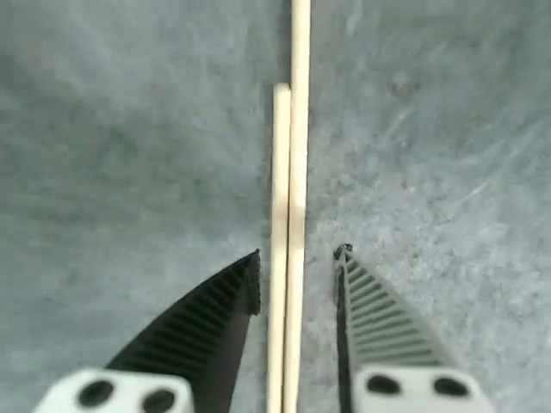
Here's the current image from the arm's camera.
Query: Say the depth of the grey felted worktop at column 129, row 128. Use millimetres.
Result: 140 millimetres
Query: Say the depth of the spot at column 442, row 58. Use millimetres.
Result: 122 millimetres
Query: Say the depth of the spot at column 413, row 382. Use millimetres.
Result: 75 millimetres
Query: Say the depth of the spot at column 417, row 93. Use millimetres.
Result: 126 millimetres
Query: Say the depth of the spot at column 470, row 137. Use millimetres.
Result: 128 millimetres
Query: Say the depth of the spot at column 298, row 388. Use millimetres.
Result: 165 millimetres
